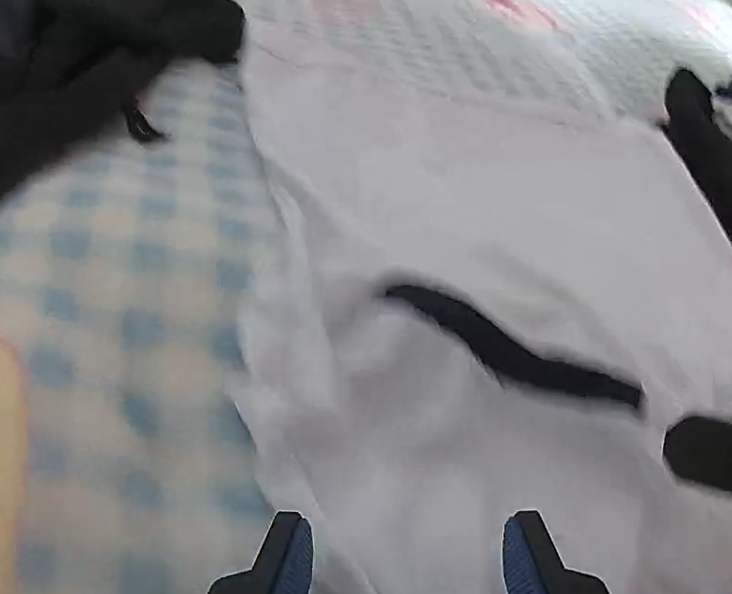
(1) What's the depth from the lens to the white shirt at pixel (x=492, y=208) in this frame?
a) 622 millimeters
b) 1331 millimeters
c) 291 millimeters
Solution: c)
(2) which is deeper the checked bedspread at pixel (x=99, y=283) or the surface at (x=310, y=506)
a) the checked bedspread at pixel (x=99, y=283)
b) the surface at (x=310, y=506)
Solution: a)
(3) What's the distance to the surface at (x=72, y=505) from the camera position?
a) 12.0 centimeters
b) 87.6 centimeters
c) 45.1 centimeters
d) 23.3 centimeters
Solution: a)
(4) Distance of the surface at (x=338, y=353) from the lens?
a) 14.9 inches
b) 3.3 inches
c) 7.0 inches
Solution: c)
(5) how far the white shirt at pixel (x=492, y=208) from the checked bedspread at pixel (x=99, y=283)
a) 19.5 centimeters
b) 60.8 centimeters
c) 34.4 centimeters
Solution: a)
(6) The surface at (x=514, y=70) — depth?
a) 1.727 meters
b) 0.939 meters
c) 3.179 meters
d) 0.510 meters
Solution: d)
